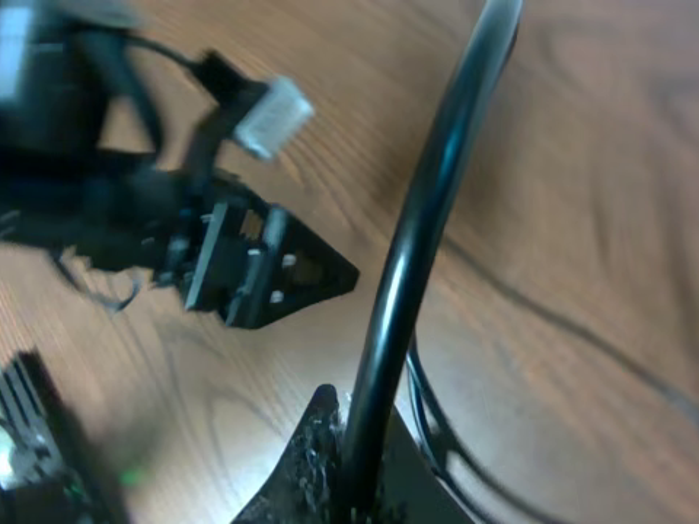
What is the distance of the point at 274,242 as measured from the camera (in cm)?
24.2

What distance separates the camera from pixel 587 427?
344 millimetres

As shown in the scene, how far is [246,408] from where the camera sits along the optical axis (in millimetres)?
457

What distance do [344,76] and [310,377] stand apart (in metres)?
0.32

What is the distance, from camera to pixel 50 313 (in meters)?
0.61

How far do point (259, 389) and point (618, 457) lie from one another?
30.2 cm

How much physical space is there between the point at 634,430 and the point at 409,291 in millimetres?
343

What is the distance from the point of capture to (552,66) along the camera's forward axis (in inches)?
16.53

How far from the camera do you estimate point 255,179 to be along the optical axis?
1.713 ft

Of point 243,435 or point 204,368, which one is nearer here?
point 243,435

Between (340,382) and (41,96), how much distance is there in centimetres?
31.9

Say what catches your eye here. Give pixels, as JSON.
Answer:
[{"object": "black cable", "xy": [437, 219]}]

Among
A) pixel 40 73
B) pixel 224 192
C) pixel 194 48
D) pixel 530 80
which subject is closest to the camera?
pixel 40 73

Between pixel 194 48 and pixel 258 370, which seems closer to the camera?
pixel 258 370

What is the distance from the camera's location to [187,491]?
462 millimetres

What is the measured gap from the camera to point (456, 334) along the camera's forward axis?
0.40 metres

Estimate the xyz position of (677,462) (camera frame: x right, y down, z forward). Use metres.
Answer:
(0.219, 0.134, 0.319)

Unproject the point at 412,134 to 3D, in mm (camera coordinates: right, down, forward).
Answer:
(61, -123, 458)
